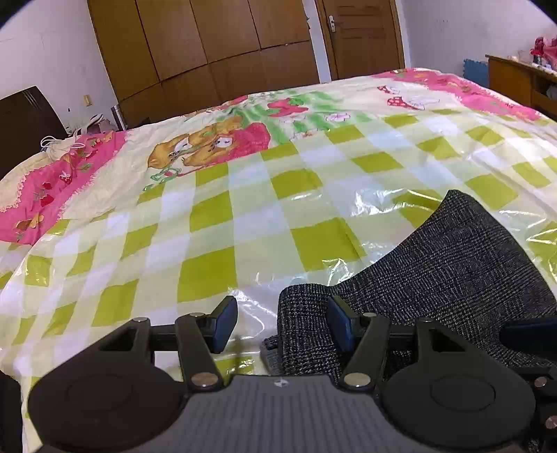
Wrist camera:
[request] Distance of the checked bed at pixel <243, 208> from the lens in millimetres? Just the number.
[reply] 289
[request] Is it the spot at <410, 65> or the spot at <157, 153> that's farther from the camera?
[reply] spot at <410, 65>
[request] Find the depth of the spot at <345, 164>. (Unit: millimetres) Just the number.
[reply] 317
[request] Say which is more distant from the camera: the spot at <398, 51> or the spot at <298, 328>.
[reply] spot at <398, 51>
[request] does the spot at <437, 182> exceed 200 millimeters in distance from the camera
Write 1 for yes and 0 for no.
[reply] 1
[request] In this picture, how far from the camera is the spot at <149, 272> in millimetres? Just the number.
[reply] 242
[request] What's the as-the-crow-flies distance from the checked bed at pixel <243, 208> to the spot at <298, 328> in millimetres? Just the number.
[reply] 180
